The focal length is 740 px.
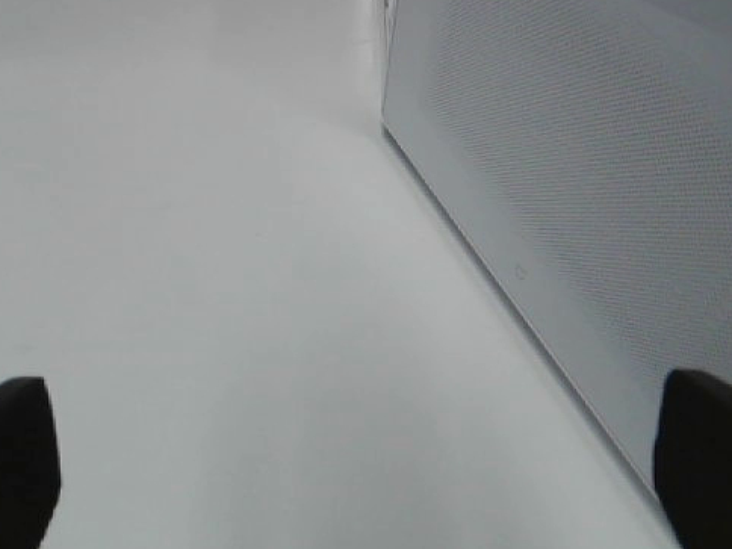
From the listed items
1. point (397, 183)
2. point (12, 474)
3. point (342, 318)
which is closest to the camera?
point (12, 474)

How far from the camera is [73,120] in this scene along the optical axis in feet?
1.69

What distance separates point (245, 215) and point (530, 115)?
0.19 meters

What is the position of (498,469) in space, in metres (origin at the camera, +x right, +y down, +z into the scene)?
(0.065, 0.095, 0.372)

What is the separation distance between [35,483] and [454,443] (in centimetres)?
28.7

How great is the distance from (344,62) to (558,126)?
267 millimetres

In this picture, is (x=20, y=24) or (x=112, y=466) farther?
(x=20, y=24)

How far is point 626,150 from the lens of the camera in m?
0.31

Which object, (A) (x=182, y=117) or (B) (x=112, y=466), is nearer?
(B) (x=112, y=466)

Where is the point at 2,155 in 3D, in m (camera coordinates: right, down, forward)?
(-0.240, -0.079, 0.491)

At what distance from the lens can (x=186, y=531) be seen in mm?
344

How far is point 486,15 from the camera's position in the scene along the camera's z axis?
38.1 centimetres

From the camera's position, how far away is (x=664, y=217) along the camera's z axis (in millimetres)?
305

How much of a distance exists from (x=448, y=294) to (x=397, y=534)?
0.14 metres

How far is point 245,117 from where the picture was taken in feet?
1.73

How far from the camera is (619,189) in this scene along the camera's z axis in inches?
12.78

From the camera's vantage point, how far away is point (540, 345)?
421mm

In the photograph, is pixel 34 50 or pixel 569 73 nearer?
pixel 569 73

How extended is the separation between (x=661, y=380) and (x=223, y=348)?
0.720ft

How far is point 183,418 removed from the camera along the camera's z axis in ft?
1.24

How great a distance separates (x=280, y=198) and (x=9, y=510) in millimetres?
381

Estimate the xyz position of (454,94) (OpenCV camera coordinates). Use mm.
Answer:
(52, -105, 432)

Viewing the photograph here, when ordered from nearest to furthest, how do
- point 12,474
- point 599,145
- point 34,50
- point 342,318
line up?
point 12,474 → point 599,145 → point 342,318 → point 34,50
